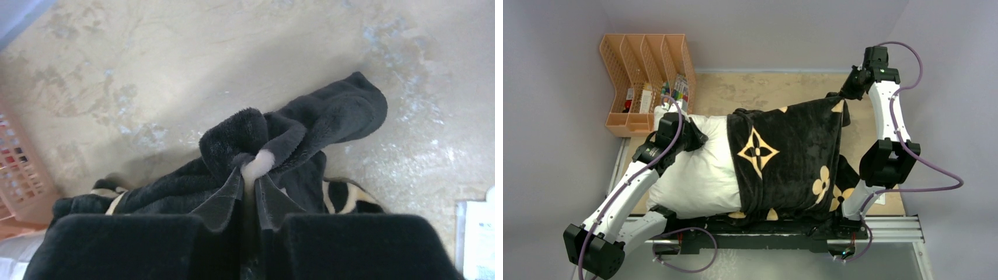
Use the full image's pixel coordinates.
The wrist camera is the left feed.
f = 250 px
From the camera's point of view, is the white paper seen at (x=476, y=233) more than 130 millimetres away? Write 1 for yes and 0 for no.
1
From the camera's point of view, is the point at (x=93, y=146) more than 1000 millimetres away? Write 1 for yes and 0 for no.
0
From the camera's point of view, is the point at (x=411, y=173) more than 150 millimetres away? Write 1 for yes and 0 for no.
1
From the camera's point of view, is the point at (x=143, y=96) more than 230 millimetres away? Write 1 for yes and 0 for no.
1
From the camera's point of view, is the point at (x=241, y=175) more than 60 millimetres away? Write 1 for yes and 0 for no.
1
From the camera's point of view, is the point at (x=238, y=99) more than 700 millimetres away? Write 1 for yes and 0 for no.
0
